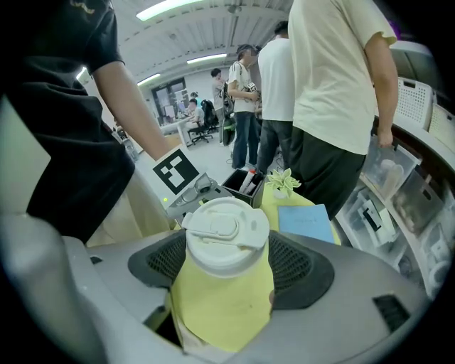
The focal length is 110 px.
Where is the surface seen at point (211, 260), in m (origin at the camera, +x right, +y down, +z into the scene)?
(-0.015, 0.073, 0.083)

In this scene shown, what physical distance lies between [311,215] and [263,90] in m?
0.91

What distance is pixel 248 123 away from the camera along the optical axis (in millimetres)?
1252

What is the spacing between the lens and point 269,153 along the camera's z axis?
100.5cm

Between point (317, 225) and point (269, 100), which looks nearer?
point (317, 225)

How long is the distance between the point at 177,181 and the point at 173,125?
112.27 inches

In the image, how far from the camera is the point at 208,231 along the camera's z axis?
9.9 cm

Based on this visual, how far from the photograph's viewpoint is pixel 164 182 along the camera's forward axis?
0.14m

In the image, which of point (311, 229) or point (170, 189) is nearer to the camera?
point (170, 189)

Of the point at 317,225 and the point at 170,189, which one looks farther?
the point at 317,225

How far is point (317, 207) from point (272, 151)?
81.5 cm

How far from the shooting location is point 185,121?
254.8 centimetres

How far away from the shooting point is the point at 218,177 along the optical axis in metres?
1.65

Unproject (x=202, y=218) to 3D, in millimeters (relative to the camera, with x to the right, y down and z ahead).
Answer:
(-27, 42, 110)

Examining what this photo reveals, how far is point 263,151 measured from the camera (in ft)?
3.33

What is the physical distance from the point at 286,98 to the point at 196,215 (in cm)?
86.5

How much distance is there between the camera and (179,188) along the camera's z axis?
0.504ft
